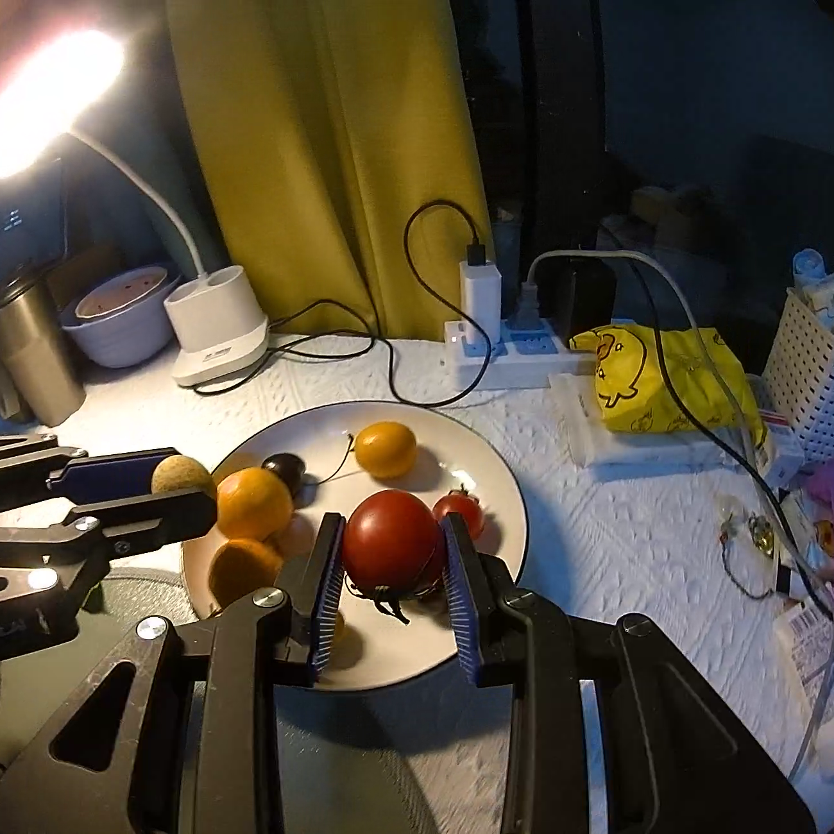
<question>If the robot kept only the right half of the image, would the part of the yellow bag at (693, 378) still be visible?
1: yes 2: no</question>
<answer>1</answer>
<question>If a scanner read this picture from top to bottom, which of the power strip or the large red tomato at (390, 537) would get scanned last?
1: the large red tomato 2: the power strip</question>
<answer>1</answer>
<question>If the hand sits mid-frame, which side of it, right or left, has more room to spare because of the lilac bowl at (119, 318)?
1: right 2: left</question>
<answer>1</answer>
